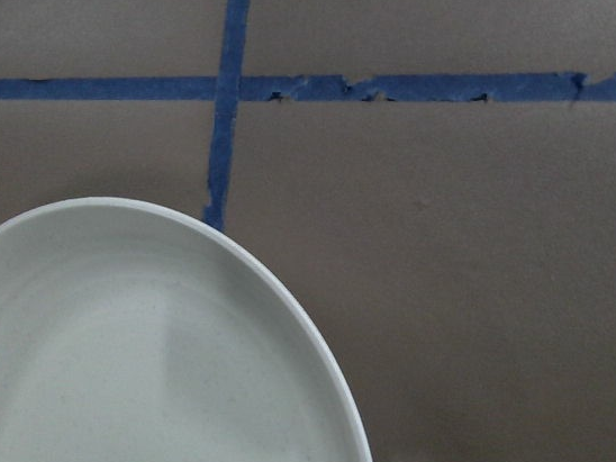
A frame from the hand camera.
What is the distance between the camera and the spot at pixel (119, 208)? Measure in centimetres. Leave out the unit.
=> 18.5
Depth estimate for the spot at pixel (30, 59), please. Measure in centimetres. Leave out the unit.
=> 24.2
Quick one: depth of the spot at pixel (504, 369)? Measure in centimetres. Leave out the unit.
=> 16.5
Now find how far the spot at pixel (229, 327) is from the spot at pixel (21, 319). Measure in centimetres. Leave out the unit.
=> 9.3
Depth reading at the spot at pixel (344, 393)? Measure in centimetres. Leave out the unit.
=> 16.2
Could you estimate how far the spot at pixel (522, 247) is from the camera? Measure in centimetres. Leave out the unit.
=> 16.8
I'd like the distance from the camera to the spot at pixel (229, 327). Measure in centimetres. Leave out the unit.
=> 18.7
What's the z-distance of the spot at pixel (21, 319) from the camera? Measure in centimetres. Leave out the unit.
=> 21.6
